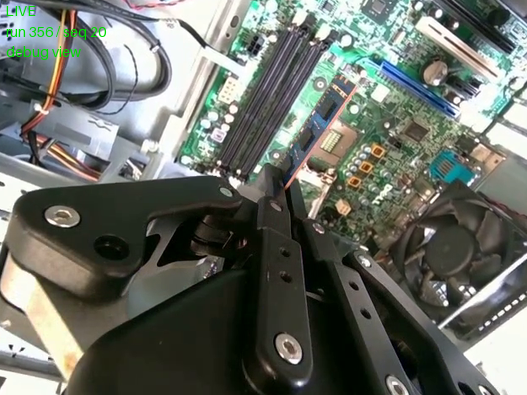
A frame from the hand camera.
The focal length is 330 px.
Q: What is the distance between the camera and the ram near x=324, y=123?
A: 0.138 m.
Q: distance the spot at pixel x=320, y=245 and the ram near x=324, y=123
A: 0.055 m.
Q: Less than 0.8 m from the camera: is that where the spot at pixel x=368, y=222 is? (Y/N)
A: Y.
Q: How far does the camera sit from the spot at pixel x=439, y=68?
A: 0.277 m.
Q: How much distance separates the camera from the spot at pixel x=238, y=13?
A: 0.261 m.
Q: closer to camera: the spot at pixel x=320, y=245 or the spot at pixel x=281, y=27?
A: The spot at pixel x=320, y=245.
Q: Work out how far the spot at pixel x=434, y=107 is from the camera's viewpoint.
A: 0.299 m.
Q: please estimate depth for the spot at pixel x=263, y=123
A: 0.294 m.
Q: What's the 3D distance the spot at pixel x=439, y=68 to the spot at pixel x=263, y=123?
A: 0.155 m.
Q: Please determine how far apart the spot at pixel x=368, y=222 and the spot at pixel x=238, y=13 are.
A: 0.243 m.
